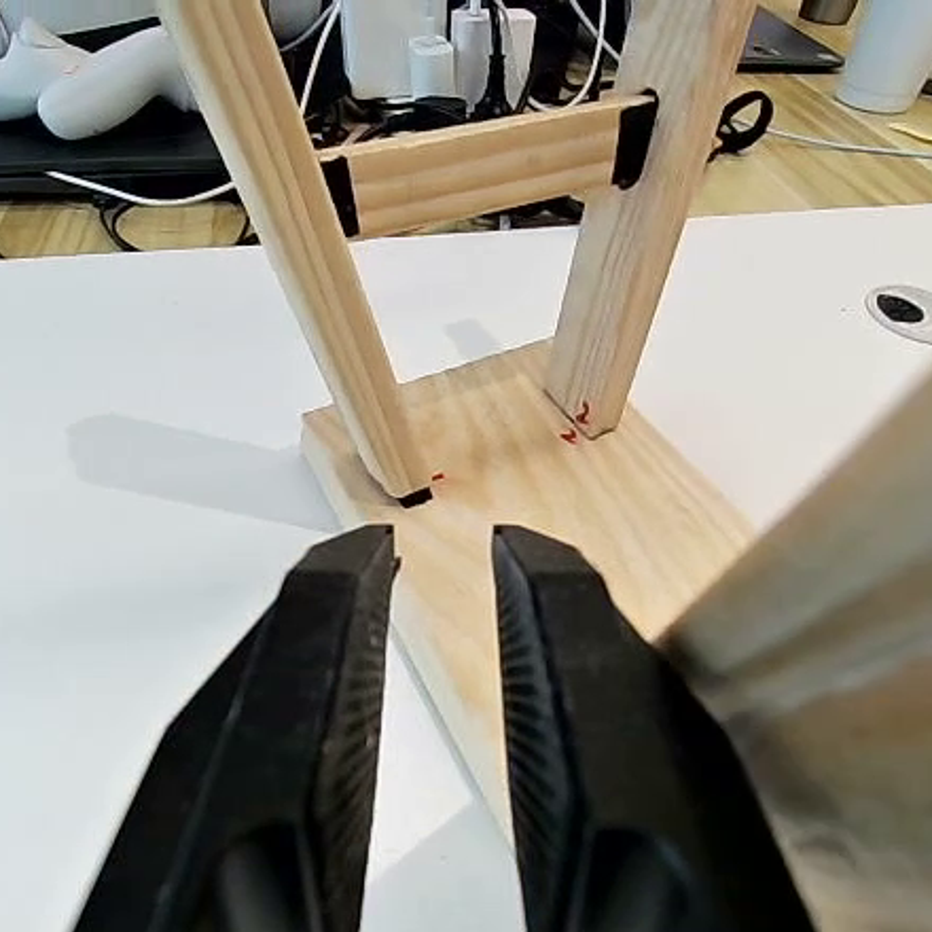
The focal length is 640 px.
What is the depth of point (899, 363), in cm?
35.2
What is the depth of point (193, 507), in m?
0.275
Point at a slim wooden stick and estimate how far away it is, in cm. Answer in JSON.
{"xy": [911, 655], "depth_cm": 5.8}
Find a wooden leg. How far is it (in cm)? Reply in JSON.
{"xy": [683, 51], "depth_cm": 18.1}
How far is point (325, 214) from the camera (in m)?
0.163
